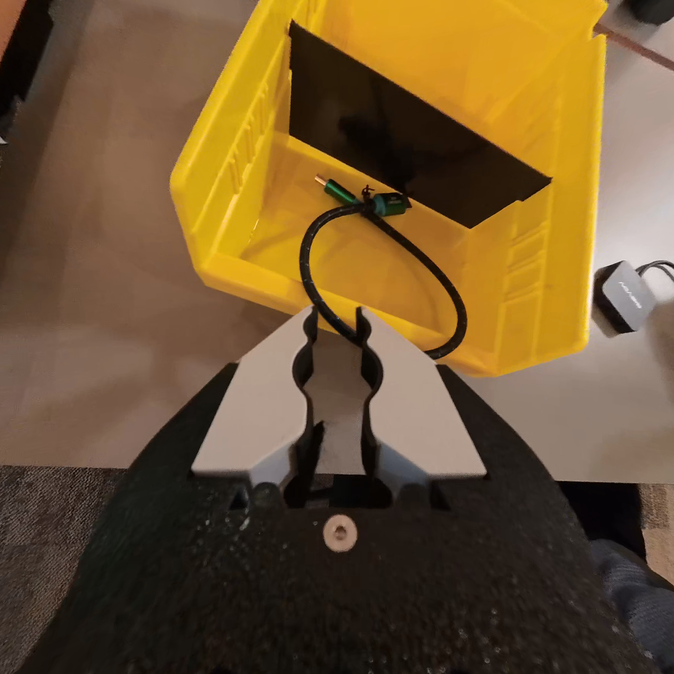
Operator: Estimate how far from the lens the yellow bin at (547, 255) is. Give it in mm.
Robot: 185 millimetres
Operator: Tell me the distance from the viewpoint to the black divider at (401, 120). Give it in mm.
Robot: 195 millimetres
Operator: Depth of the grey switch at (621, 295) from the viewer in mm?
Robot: 295 millimetres
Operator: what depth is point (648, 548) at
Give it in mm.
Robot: 1141 millimetres
